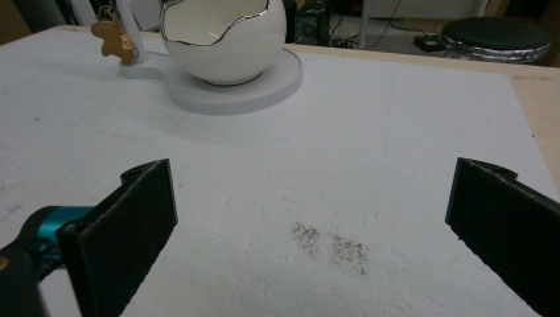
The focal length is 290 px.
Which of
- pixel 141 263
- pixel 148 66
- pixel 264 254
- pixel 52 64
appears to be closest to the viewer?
pixel 141 263

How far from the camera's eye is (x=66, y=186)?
0.772 feet

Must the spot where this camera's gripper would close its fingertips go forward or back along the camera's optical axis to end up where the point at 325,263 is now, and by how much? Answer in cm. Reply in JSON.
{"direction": "forward", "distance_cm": 6.2}

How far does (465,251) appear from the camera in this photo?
0.175 m

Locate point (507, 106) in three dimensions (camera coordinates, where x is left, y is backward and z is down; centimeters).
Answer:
(-23.0, -28.8, -5.2)

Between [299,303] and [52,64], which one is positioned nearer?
[299,303]

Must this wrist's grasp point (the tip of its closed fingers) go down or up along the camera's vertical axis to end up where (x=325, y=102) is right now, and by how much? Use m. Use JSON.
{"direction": "up", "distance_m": 0.067}

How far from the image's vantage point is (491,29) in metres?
0.944

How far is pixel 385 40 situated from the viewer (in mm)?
2132

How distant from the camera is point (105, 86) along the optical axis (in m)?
0.371

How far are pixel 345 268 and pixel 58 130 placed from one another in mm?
315

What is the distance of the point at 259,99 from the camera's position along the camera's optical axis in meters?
0.301

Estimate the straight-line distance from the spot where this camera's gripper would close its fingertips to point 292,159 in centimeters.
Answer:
13.4

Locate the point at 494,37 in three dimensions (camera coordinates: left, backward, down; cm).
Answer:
(-67.3, -89.3, -37.7)

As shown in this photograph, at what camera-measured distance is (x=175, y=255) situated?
0.603ft

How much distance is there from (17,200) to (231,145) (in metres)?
0.175

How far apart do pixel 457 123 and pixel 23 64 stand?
609 mm

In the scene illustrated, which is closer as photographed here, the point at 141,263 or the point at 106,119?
the point at 141,263

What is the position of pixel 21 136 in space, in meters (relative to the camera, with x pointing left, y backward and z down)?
(0.267, -0.295, -0.022)

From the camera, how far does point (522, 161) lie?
0.230 meters

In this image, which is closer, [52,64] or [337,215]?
[337,215]

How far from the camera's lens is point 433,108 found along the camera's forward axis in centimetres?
29.1

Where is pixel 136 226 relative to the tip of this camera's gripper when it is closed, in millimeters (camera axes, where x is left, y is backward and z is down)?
(44, 43, 10)

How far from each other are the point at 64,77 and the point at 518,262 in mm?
508

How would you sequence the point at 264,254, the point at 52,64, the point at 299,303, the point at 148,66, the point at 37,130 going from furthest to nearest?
1. the point at 52,64
2. the point at 148,66
3. the point at 37,130
4. the point at 264,254
5. the point at 299,303

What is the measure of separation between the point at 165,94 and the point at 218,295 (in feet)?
0.853

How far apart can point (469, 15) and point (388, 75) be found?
1692mm
